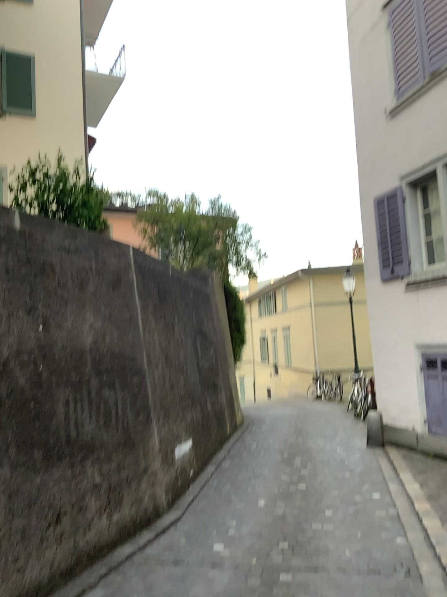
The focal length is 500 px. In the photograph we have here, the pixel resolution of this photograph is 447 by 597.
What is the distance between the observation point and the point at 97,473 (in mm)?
4035

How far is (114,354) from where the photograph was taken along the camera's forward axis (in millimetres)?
4602

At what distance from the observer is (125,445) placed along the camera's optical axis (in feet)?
15.0

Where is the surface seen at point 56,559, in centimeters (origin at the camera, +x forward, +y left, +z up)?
(338, 115, -179)

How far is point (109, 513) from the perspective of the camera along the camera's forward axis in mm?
4074

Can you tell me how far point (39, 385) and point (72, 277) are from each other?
39.6 inches

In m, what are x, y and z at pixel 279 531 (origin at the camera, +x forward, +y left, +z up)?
(4.29, -0.48, -2.03)

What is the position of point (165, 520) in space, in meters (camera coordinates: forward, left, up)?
(4.74, 0.56, -2.13)

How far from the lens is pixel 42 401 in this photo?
11.6ft

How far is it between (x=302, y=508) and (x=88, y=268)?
3068 millimetres

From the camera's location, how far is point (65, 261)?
4113 mm

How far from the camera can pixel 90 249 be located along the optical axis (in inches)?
175

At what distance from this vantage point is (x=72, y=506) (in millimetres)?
3650

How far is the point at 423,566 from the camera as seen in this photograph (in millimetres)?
3611
